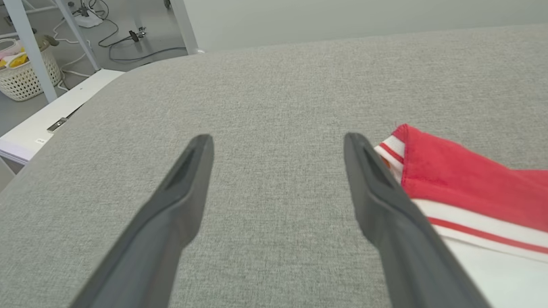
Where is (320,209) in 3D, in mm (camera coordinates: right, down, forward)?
(30, 35, 217)

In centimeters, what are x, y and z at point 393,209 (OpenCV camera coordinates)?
(2.7, 1.2, 7.7)

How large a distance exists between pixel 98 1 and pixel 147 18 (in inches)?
26.33

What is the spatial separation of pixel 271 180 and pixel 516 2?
22.34 inches

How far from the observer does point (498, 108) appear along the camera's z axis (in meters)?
0.25

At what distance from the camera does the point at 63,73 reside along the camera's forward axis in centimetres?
135.7

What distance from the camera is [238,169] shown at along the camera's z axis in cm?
25.3

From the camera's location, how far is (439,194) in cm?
18.7

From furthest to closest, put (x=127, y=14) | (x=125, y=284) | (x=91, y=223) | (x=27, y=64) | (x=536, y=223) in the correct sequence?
(x=127, y=14), (x=27, y=64), (x=91, y=223), (x=536, y=223), (x=125, y=284)

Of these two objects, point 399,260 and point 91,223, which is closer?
point 399,260

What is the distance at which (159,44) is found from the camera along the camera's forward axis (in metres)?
1.40

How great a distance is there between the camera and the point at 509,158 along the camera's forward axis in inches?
8.60

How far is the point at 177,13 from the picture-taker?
0.66 m

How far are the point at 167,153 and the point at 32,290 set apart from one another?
13.1 cm

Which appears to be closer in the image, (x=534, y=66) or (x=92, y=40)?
(x=534, y=66)

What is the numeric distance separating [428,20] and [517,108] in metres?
0.40

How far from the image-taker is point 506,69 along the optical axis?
28.8cm

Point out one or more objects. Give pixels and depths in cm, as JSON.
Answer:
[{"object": "basket", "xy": [19, 75], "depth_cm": 117.0}]
